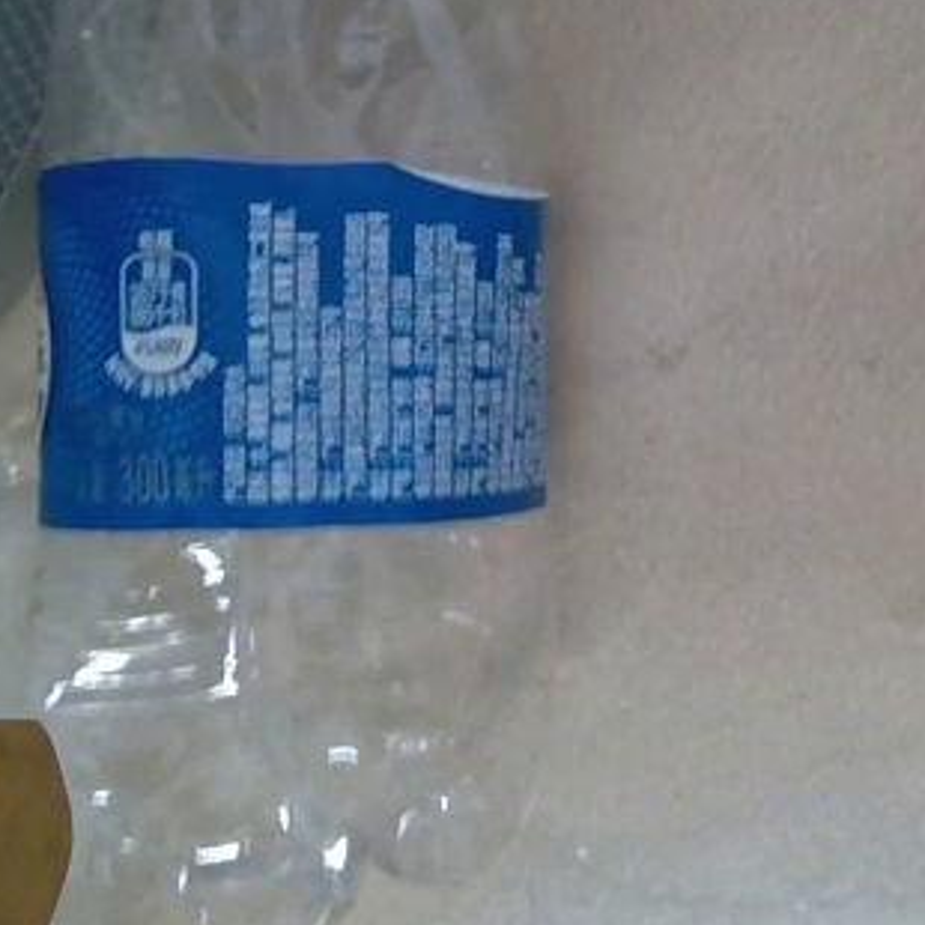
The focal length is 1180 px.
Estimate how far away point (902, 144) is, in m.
0.158
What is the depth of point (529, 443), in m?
0.145
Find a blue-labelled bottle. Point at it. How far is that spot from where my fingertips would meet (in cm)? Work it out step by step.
Where the fingertips would meet: pixel (646, 780), depth ≈ 9.4 cm
Blue-labelled bottle: pixel (296, 580), depth ≈ 13.1 cm
Forward = object depth − fingertip depth = 13.1 − 9.4 = 3.7 cm
Right of the fingertips ≈ -3.9 cm
Down from the fingertips ≈ -0.9 cm
Total distance = √(forward² + right² + down²) = √(3.7² + (-3.9)² + (-0.9)²) = 5.5 cm
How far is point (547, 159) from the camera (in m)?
0.167
